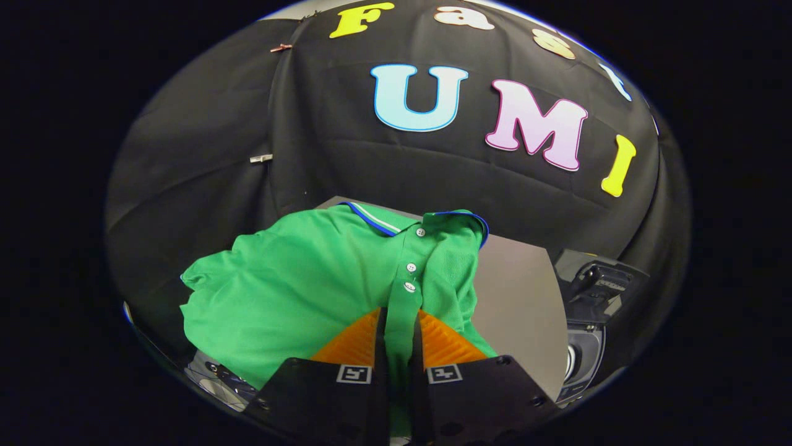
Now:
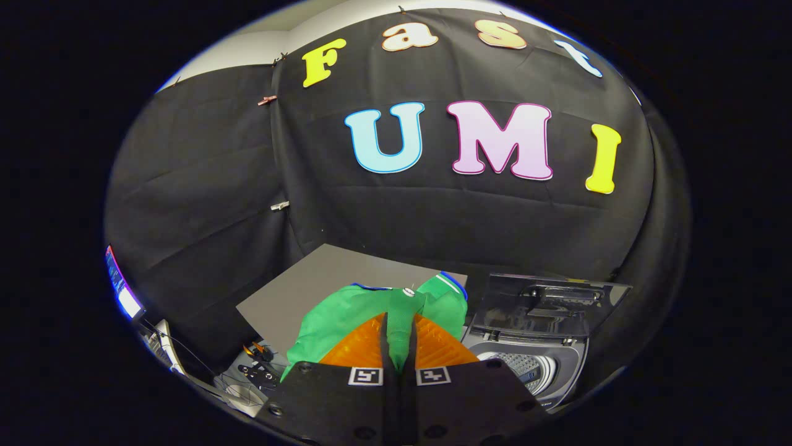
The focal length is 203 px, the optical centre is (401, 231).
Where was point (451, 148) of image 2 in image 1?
[488, 121]
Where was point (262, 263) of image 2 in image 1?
[230, 229]
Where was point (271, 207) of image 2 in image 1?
[250, 159]
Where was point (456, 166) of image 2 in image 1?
[490, 138]
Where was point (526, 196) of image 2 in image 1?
[550, 182]
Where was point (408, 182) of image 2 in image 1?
[430, 145]
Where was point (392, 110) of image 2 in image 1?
[432, 70]
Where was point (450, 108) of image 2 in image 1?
[496, 83]
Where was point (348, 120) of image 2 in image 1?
[375, 70]
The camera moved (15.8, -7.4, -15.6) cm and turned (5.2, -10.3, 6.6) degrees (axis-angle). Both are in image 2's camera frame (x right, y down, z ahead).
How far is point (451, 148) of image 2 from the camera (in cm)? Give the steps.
In image 1: (488, 121)
Lens distortion: too large to triangulate
Depth by eye ≈ 68.5 cm
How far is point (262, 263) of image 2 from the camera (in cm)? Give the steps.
In image 1: (230, 229)
Lens distortion: too large to triangulate
Depth by eye ≈ 94.9 cm
